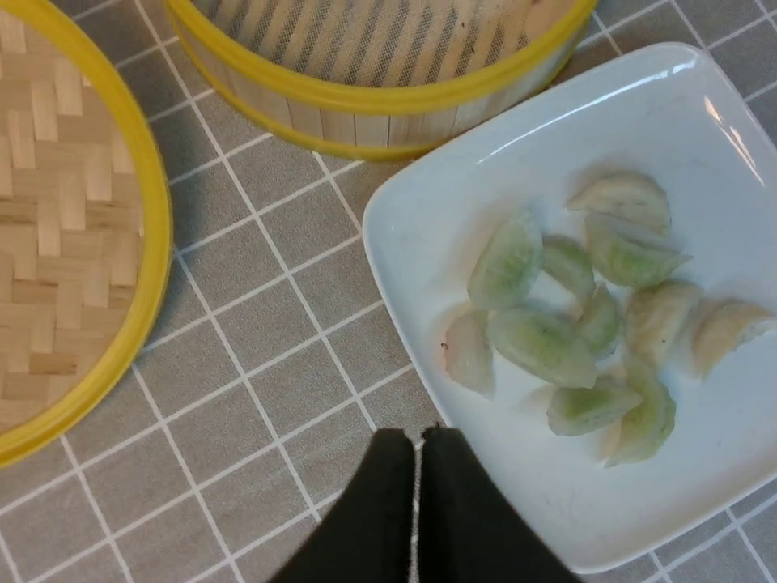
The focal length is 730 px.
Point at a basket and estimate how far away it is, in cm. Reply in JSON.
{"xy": [358, 110], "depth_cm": 36.1}
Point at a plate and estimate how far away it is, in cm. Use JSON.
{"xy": [650, 116], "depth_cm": 42.8}
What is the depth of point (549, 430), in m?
0.392
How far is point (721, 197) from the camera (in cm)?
42.4
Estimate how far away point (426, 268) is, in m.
0.404
